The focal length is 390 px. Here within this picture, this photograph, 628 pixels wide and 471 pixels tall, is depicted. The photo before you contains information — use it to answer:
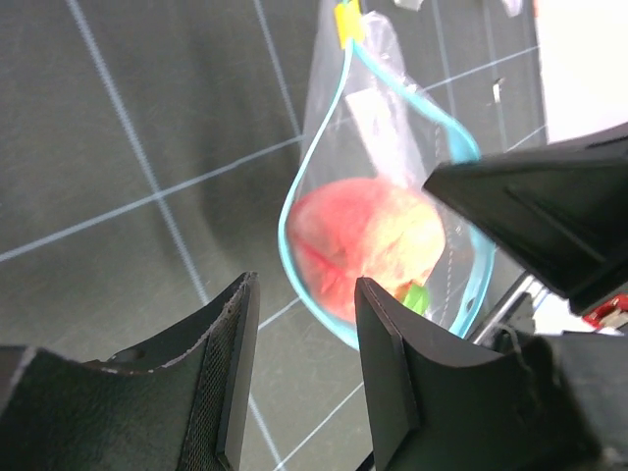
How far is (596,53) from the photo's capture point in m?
0.512

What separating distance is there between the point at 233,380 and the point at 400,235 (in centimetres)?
9.6

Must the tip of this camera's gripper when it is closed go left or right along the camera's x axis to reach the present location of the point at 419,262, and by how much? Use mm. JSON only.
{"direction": "right", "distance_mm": 49}

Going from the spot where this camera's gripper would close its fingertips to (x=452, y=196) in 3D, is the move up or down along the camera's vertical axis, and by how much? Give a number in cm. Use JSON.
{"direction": "up", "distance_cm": 3.7}

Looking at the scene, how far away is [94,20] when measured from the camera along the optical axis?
0.624 feet

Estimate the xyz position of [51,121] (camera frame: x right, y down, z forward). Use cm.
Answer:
(-12.6, -5.6, 18.2)

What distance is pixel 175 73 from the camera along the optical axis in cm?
21.8

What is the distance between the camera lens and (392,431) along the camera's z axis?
0.082m

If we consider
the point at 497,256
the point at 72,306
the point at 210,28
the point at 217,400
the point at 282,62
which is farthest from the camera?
the point at 497,256

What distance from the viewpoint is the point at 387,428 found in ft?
0.288

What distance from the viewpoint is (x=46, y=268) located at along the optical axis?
0.185 meters

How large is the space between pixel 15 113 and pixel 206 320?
0.506ft

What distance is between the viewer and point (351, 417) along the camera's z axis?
0.334 metres

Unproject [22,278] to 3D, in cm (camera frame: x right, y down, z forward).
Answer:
(-13.8, 1.9, 17.9)

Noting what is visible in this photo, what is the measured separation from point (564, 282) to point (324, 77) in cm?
20.8

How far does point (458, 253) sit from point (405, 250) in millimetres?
48

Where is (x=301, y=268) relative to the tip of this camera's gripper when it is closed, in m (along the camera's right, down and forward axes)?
(-0.003, -0.004, 0.033)

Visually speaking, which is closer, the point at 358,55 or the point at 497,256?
the point at 358,55

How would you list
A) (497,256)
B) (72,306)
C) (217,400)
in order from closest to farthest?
(217,400), (72,306), (497,256)

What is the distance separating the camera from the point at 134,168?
8.16 inches

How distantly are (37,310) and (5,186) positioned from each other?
0.060m

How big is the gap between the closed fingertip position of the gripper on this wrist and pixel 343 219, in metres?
0.038

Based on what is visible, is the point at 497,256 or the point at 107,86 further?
the point at 497,256

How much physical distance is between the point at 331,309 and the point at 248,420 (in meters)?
0.138

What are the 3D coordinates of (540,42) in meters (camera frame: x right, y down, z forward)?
(0.314, -0.271, 0.530)

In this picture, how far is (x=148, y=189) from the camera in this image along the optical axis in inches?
8.39

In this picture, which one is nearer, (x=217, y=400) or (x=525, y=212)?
(x=217, y=400)
